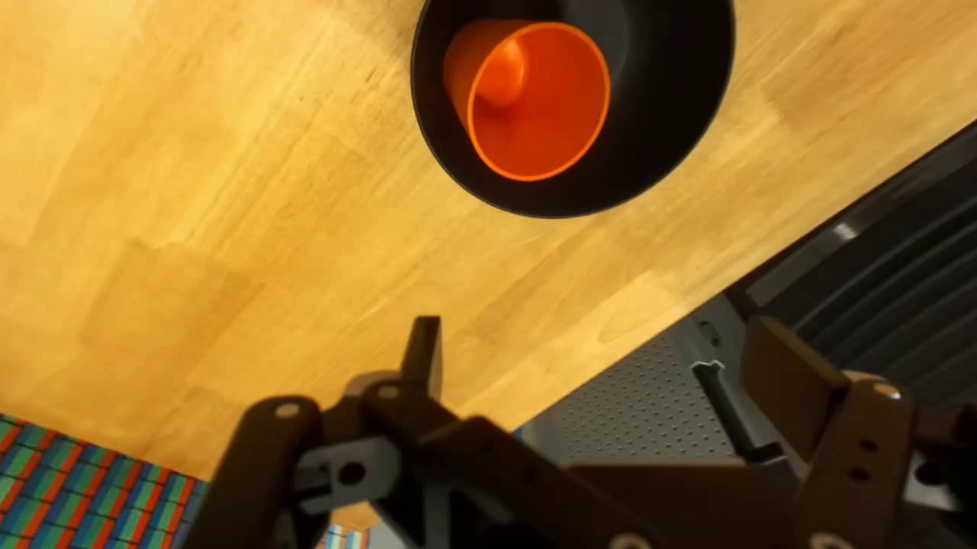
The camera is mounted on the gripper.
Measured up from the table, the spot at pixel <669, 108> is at 4.7 centimetres.
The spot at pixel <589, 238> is 0.0 centimetres above the table.
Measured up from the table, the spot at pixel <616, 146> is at 3.5 centimetres.
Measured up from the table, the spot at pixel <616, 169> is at 5.2 centimetres.
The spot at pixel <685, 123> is 6.5 centimetres above the table.
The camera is 35.6 centimetres above the table.
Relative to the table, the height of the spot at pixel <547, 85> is 3.1 centimetres.
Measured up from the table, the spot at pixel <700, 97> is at 6.3 centimetres.
